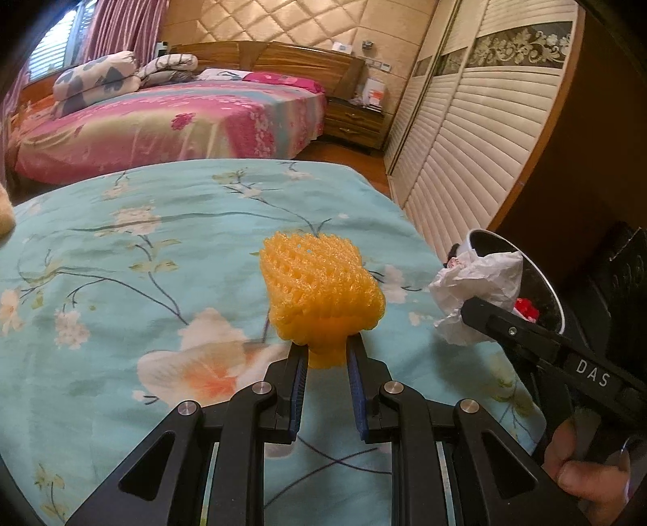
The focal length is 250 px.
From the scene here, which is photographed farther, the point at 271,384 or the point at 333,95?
the point at 333,95

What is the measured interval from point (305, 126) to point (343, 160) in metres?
0.531

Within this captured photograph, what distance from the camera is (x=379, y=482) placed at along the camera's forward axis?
110mm

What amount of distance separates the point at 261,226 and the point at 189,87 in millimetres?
1272

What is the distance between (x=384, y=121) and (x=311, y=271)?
2436 millimetres

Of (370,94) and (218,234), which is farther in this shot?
(370,94)

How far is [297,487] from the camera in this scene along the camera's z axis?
10.0cm

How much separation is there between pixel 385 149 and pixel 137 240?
7.581ft

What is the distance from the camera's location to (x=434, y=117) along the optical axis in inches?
43.14

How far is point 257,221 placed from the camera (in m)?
0.242

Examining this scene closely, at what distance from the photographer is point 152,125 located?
0.458m

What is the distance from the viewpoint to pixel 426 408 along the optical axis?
67 millimetres

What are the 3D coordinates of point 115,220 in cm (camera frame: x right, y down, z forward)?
(-22.2, -6.2, 19.4)

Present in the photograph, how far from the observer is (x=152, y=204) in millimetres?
224

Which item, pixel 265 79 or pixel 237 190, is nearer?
pixel 237 190

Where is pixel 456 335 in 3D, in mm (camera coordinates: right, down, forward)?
(86, 37, 151)

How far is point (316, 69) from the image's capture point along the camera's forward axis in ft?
5.349

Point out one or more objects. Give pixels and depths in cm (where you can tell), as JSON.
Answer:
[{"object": "orange foam net", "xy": [320, 287]}, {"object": "louvred wardrobe", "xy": [477, 134], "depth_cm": 66.1}, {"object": "bed", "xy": [121, 251], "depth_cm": 17.3}]
